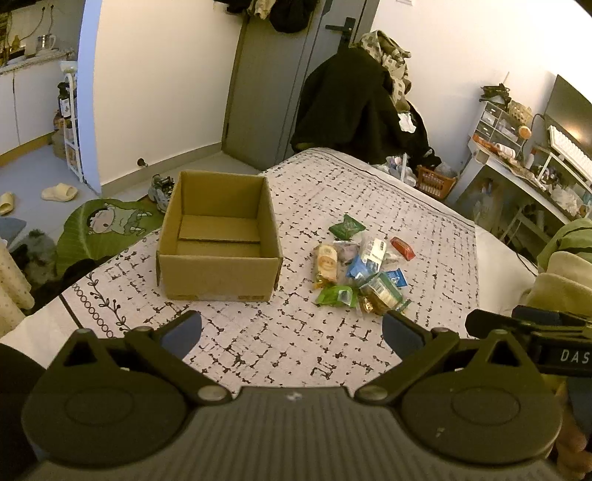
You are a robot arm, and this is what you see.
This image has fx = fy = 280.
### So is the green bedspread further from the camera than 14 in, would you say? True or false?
no green bedspread in this image

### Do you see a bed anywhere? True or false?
true

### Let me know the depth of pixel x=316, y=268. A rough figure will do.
~18 in

